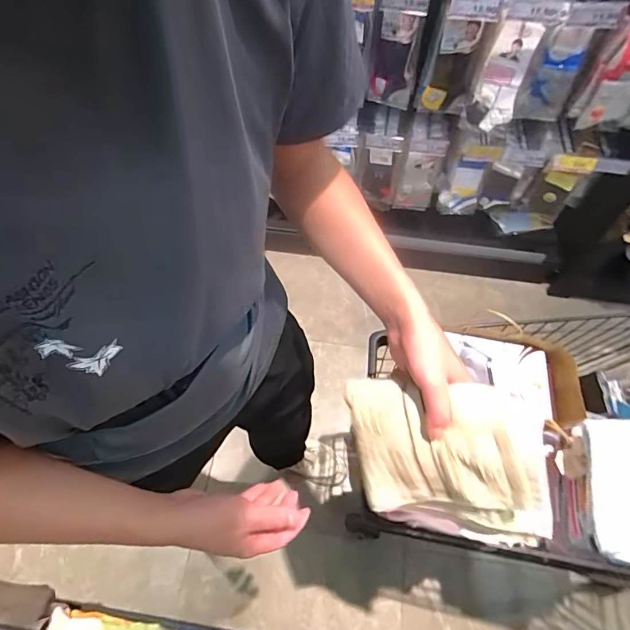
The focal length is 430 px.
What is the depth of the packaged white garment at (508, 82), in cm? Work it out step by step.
Edge pixels: (529, 21), (483, 131)
Actual size: about 27.3 cm
Apparent size = sqrt((529 - 483)^2 + (131 - 21)^2) = 119 px
Distance from the camera = focal length * actual size / apparent size = 430 * 27.3 / 119 = 98.6 cm
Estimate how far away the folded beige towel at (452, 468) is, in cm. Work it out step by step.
Edge pixels: (357, 455), (545, 455)
Actual size: about 19.4 cm
Apparent size = 545 - 357 = 188 px
Distance from the camera = focal length * actual size / apparent size = 430 * 19.4 / 188 = 44.4 cm
